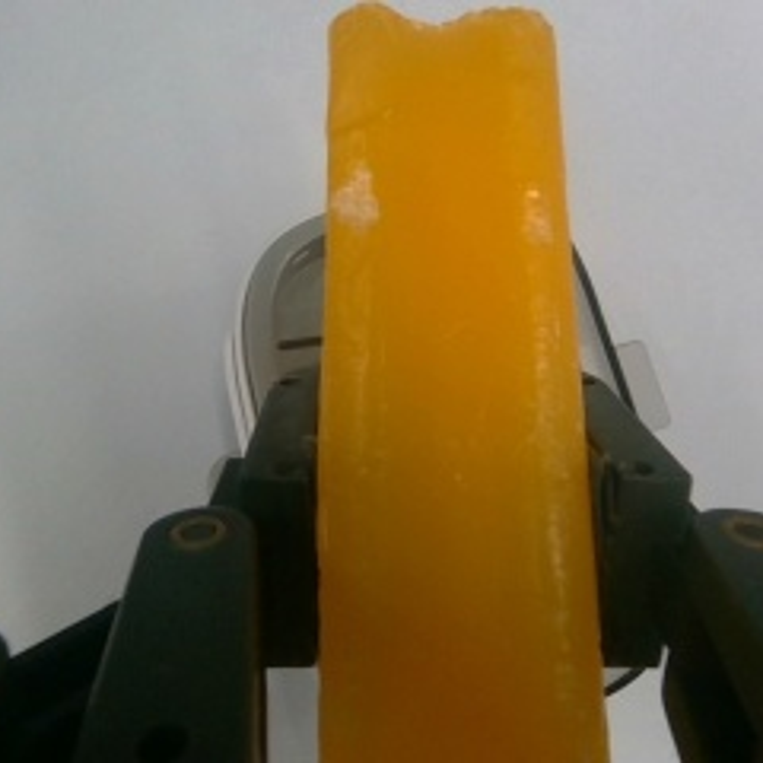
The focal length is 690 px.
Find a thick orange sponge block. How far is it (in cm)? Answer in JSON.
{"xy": [449, 395], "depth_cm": 7.7}
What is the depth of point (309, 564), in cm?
8.0
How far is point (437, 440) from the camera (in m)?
0.076
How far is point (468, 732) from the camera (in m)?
0.071
